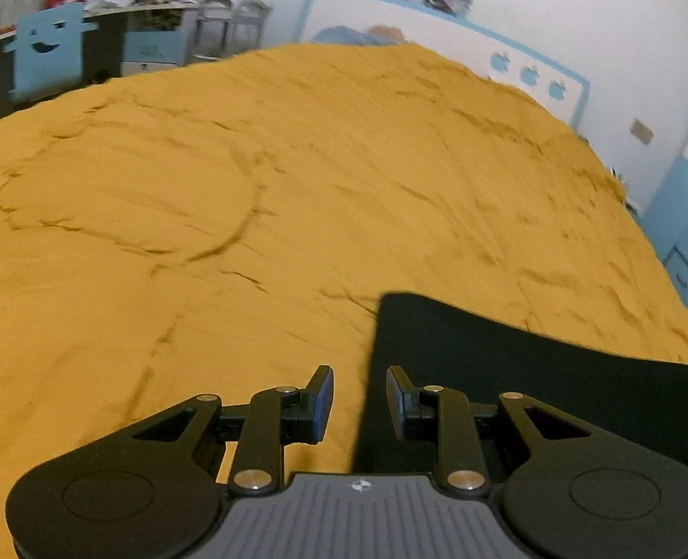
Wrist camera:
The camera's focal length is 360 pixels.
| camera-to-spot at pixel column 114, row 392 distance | 17.1 cm |
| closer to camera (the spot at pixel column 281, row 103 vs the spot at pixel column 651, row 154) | the spot at pixel column 281, row 103 |
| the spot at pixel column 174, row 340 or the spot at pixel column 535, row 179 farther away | the spot at pixel column 535, row 179 |
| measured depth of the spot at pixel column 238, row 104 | 64.4 cm |
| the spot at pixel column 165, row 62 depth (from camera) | 149.7 cm |
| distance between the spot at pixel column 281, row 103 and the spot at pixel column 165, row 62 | 135.6 cm |
